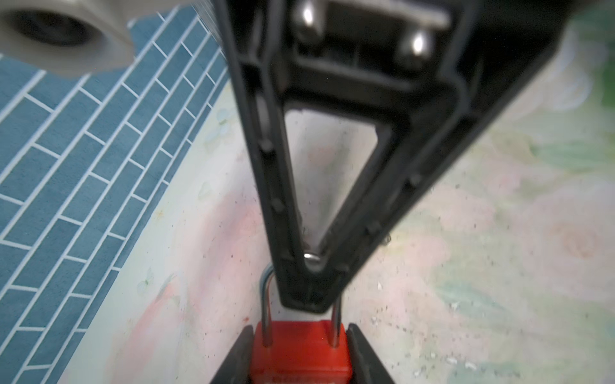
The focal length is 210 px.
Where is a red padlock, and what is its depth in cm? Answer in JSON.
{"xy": [308, 355], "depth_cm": 8.2}
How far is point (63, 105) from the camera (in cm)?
39.7
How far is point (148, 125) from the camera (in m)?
0.511
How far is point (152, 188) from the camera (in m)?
0.533
